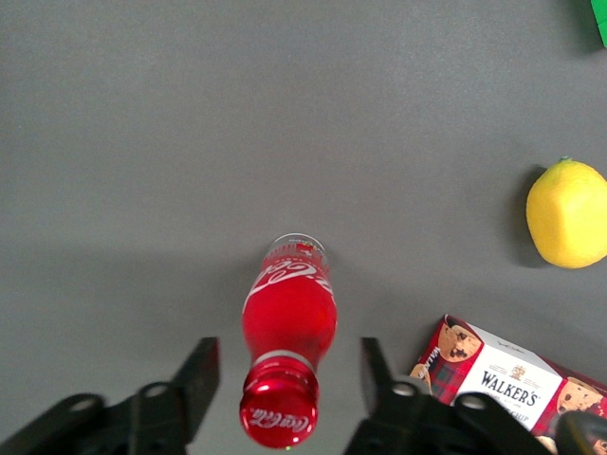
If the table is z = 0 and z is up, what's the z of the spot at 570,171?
0.033 m
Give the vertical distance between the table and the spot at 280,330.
0.136 m
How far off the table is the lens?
0.297 m
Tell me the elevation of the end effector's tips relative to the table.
0.155 m
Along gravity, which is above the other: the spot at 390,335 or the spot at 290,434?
The spot at 290,434
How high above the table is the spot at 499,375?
0.039 m
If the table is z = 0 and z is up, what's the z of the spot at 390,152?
0.000 m
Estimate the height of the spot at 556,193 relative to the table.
0.035 m
